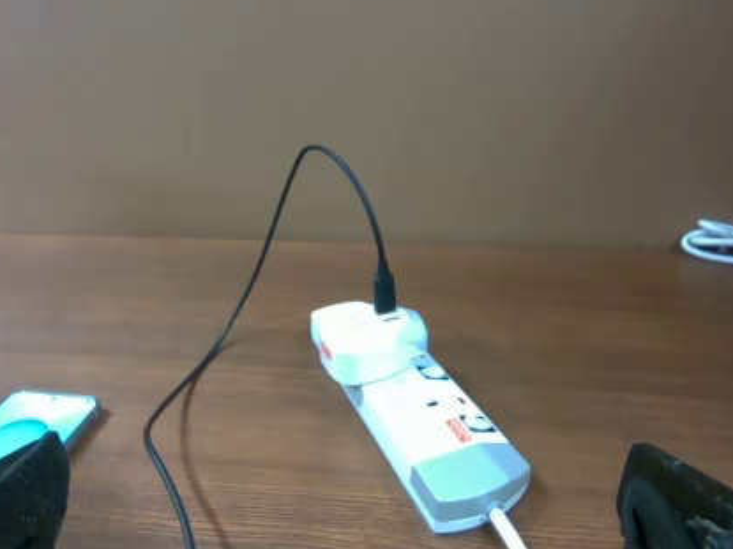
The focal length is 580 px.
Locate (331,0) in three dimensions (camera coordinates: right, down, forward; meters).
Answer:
(-0.035, -0.267, 0.549)

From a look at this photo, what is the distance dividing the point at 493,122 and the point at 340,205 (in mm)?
187

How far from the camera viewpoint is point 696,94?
0.580m

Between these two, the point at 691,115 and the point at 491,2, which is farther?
the point at 691,115

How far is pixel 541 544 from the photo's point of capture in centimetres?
30.3

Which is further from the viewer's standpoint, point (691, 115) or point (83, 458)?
point (691, 115)

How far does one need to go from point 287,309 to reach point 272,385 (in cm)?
10.9

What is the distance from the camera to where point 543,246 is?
0.652 m

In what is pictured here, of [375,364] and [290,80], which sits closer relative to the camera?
[375,364]

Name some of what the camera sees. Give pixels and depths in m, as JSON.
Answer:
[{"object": "socket", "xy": [424, 419], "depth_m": 0.349}]

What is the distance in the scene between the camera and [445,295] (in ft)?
1.783

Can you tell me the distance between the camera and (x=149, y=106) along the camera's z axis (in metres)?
0.601

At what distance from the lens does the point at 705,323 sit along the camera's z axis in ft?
1.662

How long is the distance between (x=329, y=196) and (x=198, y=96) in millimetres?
176

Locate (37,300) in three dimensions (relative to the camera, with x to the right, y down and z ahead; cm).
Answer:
(-30.7, 2.5, 52.2)

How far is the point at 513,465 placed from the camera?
1.060 ft

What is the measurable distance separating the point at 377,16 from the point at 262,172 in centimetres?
20.2

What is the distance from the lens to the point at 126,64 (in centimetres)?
58.2
